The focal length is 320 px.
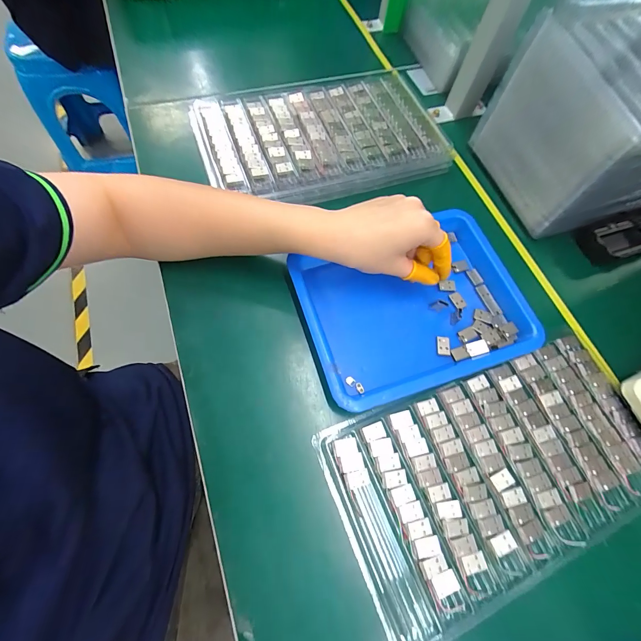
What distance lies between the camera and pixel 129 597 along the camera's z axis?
0.938 ft

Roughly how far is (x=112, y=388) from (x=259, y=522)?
10.70 inches

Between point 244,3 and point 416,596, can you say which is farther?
point 244,3

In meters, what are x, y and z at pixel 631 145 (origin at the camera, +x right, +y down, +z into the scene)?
(0.264, -0.149, 0.269)

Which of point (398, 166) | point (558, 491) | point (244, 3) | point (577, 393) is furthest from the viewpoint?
point (244, 3)

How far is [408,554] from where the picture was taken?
0.241 m

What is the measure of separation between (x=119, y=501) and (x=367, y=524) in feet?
0.792

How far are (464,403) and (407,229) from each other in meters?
0.165

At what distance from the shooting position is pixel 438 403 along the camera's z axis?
0.947 feet

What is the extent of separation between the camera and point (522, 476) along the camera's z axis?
269 millimetres

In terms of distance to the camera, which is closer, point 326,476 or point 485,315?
point 326,476

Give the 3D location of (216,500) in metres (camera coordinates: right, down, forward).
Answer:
(-0.083, 0.144, 0.252)

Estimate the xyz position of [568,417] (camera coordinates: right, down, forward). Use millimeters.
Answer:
(228, 89, 292)

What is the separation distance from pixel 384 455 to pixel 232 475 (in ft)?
0.418

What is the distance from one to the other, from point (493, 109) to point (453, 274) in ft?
0.693

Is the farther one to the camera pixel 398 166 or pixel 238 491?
pixel 398 166

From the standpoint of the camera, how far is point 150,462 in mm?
343

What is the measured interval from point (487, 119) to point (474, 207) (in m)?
0.101

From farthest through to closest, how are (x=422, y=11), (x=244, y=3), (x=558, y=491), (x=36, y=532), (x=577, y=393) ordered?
(x=244, y=3)
(x=422, y=11)
(x=577, y=393)
(x=558, y=491)
(x=36, y=532)

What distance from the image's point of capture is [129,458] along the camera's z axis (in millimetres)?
335

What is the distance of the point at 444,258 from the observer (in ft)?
0.949

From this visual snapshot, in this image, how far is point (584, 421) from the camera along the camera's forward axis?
29.1 cm

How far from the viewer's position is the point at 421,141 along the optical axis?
39.6 cm
